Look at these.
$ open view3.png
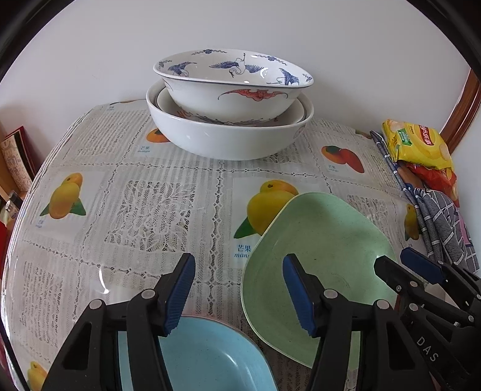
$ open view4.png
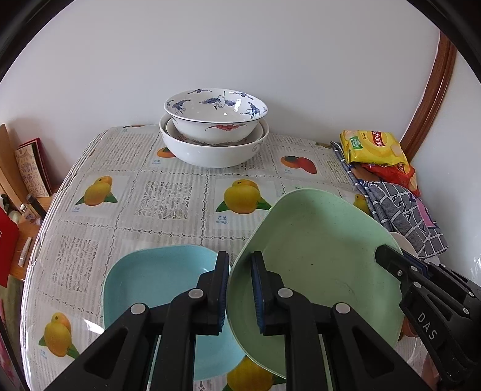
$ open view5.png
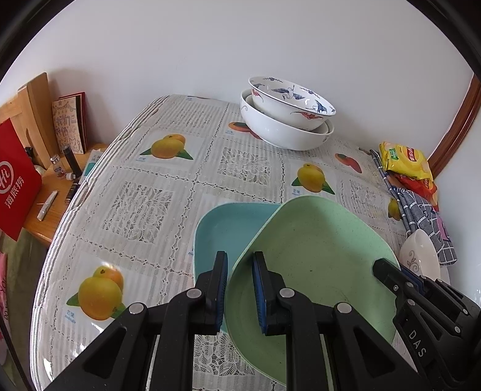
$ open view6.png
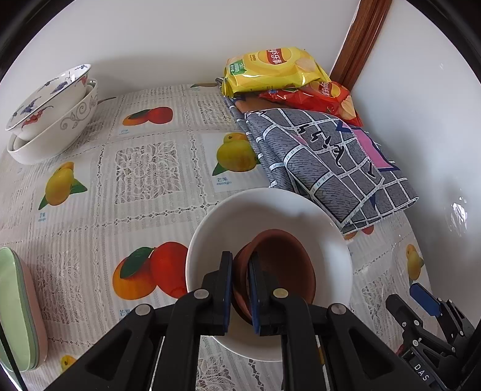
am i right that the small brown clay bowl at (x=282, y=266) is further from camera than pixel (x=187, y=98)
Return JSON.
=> {"answer": false}
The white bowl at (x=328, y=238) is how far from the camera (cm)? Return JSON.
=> {"answer_cm": 14.1}
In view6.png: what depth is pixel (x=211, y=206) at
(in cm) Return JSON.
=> {"answer_cm": 19.5}
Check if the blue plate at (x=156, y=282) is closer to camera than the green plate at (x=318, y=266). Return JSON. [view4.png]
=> {"answer": false}
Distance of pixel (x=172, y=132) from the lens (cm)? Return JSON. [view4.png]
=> {"answer_cm": 29.5}
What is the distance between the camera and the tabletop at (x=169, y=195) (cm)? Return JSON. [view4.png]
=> {"answer_cm": 27.3}
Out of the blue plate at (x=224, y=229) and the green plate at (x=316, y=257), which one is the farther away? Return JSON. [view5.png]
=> {"answer": "blue plate"}
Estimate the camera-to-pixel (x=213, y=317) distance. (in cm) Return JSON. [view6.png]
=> {"answer_cm": 6.3}
